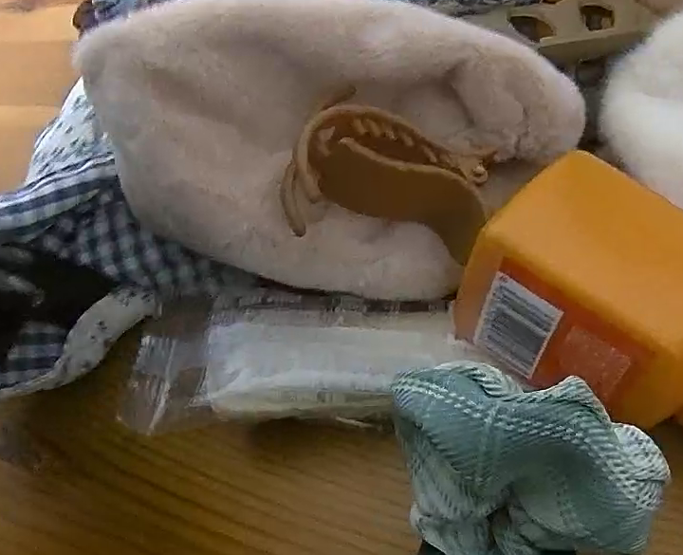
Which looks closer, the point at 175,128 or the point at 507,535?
the point at 507,535

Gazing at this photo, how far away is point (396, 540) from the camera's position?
16.5 centimetres

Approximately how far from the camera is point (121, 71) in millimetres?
165

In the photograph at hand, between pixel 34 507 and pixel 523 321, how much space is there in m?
0.157

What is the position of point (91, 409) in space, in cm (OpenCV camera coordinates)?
(-8.0, 3.8, 21.1)

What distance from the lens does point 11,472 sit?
210mm

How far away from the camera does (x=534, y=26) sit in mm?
223

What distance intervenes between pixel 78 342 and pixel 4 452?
0.058m

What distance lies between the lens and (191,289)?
0.197 metres

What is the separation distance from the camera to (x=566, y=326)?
0.504 feet

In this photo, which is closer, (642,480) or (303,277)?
(642,480)

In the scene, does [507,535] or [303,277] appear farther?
[303,277]

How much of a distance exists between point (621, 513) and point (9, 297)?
0.467ft

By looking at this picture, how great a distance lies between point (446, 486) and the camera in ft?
0.368

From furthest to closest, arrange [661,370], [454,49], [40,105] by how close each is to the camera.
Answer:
[40,105], [454,49], [661,370]

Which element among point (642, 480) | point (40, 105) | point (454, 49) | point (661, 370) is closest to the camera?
point (642, 480)

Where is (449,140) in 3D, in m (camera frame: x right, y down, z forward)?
(0.027, -0.036, 0.182)

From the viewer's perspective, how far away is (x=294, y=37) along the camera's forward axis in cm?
16.9

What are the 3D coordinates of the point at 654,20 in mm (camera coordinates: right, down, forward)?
(101, -92, 216)

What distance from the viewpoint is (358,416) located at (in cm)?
17.9

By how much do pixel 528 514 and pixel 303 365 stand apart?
0.083 m

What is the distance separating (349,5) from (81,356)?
11.9 centimetres

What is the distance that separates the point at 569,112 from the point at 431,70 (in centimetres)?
4.2
